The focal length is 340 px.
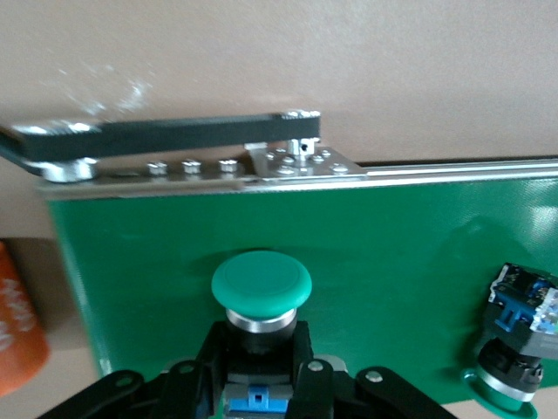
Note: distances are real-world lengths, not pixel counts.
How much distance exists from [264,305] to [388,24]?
0.17 m

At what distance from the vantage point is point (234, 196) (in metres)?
0.14

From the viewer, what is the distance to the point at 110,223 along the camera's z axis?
13.7 cm

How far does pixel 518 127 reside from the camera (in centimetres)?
22.9

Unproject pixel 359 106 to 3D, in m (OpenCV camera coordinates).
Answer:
(0.047, -0.065, 0.205)

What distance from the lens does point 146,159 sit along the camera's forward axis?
14.7cm

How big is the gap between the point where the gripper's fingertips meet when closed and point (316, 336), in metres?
0.03

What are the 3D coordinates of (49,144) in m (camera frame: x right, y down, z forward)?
(-0.086, -0.026, 0.124)

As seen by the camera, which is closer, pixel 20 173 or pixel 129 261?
pixel 129 261

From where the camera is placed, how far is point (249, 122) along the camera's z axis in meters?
0.15

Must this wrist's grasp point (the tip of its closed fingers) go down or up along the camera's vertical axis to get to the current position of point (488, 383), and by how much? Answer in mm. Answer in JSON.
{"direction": "down", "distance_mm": 34}

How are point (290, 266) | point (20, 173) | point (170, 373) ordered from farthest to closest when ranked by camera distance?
point (20, 173), point (290, 266), point (170, 373)

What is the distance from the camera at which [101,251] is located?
0.465 ft

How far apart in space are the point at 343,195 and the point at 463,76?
0.13 meters

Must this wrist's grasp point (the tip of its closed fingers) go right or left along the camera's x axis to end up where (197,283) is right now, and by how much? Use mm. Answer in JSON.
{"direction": "left", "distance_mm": 28}

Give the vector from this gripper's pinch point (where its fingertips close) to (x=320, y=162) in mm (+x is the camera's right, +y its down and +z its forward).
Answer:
(30, -87, 5)

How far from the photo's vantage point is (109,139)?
5.12 inches

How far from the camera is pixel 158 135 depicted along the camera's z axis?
0.14m

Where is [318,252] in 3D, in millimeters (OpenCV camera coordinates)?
(17, 18, 157)

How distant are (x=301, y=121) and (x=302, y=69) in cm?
4.5

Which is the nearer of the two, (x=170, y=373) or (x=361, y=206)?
(x=170, y=373)

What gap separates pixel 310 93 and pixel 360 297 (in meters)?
0.12

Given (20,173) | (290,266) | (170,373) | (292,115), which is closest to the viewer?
(170,373)

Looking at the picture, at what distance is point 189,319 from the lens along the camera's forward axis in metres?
0.16

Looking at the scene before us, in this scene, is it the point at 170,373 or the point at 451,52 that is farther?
the point at 451,52

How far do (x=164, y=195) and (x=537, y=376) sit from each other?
213mm

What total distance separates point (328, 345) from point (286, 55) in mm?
159
